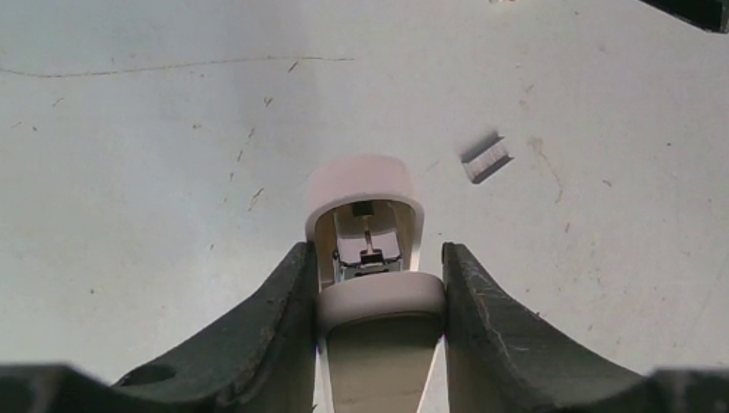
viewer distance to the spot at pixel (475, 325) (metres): 0.096
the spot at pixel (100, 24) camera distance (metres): 0.237
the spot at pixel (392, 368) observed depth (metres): 0.140
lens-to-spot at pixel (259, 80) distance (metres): 0.262
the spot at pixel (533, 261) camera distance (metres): 0.328
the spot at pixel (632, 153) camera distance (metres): 0.348
